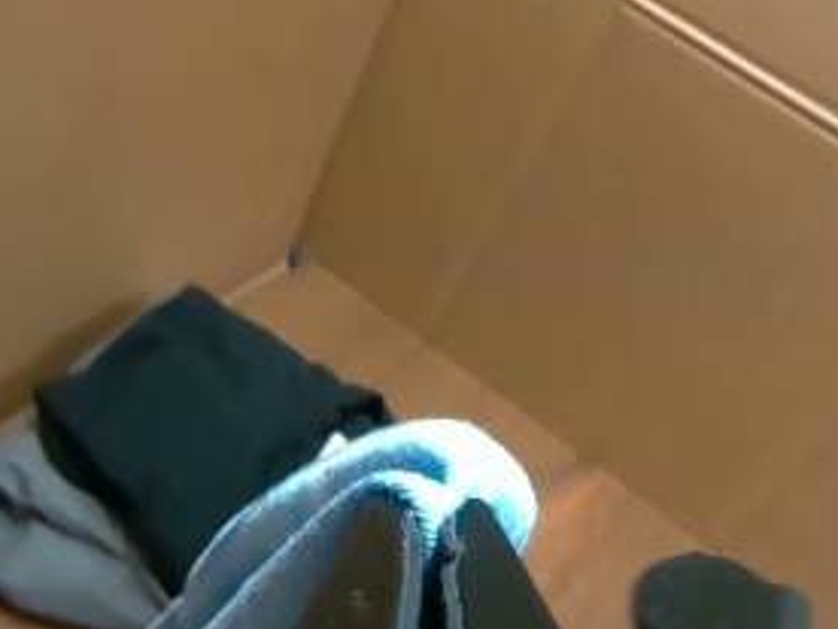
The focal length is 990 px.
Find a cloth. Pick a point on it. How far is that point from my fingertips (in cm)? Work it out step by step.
Where the fingertips would meet: at (426, 534), depth: about 9.5 cm
Cloth: at (198, 411), depth: about 68.5 cm
Ahead = object depth - fingertip depth = 68.5 - 9.5 = 59.0 cm
Right of the fingertips: about -16.4 cm
Down from the fingertips: about 12.4 cm
Total distance = sqrt(ahead^2 + right^2 + down^2) = sqrt(59.0^2 + (-16.4)^2 + 12.4^2) = 62.5 cm
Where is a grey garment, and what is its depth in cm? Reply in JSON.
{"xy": [50, 548], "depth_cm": 66.9}
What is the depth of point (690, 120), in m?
0.906
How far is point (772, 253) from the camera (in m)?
0.903
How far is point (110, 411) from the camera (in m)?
0.673
